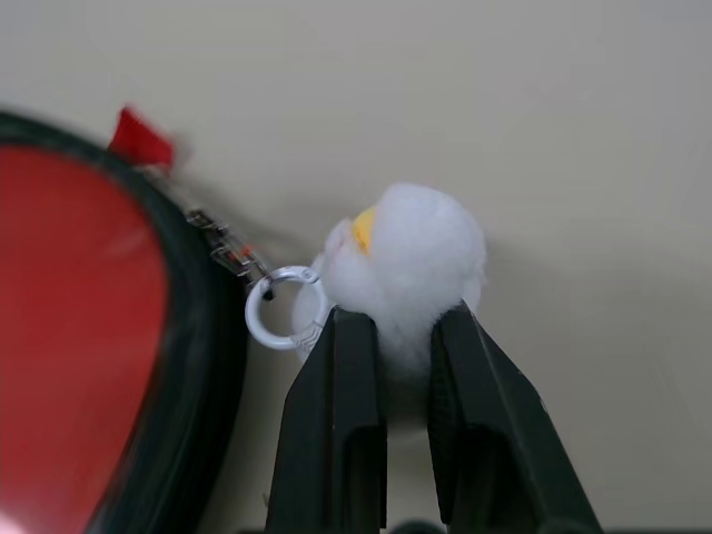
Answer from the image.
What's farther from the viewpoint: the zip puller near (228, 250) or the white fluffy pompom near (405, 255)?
the zip puller
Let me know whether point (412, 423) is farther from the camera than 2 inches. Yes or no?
yes
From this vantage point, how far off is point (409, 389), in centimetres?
7.8 centimetres
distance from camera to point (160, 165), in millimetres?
147 millimetres
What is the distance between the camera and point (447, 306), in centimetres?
7.6 centimetres
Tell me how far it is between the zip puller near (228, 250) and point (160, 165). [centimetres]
4.9 centimetres
